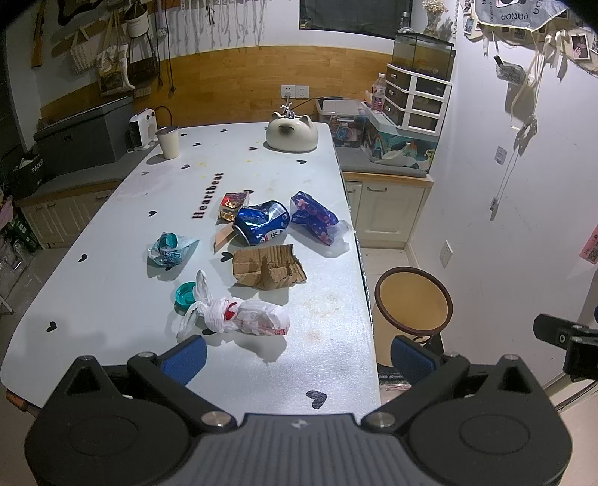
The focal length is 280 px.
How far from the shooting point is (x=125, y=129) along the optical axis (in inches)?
53.81

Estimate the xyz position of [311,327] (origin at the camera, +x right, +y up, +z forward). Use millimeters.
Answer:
(20, -84, 422)

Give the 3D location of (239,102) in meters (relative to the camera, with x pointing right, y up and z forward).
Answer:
(-0.376, 1.073, 1.496)

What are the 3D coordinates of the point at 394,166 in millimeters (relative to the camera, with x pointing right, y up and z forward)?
(480, 533, 1265)

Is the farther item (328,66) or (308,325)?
(328,66)

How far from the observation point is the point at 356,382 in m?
0.359

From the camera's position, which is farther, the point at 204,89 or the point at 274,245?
the point at 204,89

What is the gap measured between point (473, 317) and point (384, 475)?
1105 millimetres

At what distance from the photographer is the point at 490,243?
820mm

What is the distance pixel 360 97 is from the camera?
4.811ft

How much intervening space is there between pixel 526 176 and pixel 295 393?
865 millimetres

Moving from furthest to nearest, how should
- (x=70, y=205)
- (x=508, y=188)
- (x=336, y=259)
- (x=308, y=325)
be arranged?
(x=70, y=205)
(x=508, y=188)
(x=336, y=259)
(x=308, y=325)

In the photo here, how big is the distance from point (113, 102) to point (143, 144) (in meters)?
0.363

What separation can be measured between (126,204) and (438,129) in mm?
1326

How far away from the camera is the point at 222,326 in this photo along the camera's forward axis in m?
0.391

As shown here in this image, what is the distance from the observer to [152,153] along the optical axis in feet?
2.965

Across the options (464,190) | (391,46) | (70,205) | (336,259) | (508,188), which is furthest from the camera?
(70,205)

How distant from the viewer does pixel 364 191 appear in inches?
52.45

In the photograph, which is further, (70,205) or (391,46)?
(70,205)

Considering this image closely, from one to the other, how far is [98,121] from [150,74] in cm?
44.9

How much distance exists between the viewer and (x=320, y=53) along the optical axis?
1269mm

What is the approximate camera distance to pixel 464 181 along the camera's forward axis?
971mm

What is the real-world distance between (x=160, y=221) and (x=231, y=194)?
185mm
